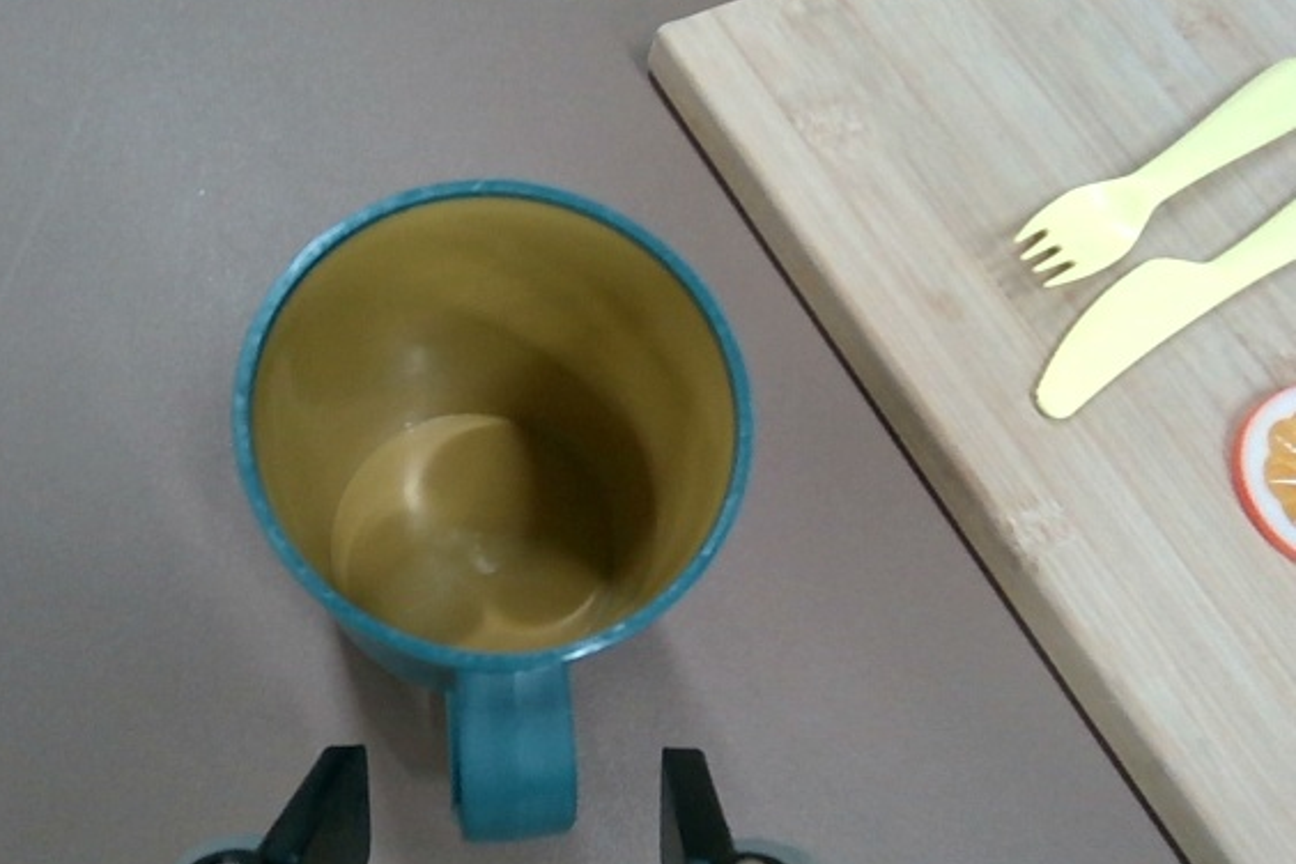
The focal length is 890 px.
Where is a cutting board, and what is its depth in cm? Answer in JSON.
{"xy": [890, 111], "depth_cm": 27.8}
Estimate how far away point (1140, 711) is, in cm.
22.8
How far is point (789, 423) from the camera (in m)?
0.256
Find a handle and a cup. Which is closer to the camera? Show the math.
Handle: pixel (511, 731), depth ≈ 13.5 cm
Cup: pixel (492, 394), depth ≈ 22.6 cm
Compare the depths: 13.5 < 22.6
Answer: handle
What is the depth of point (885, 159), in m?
0.272
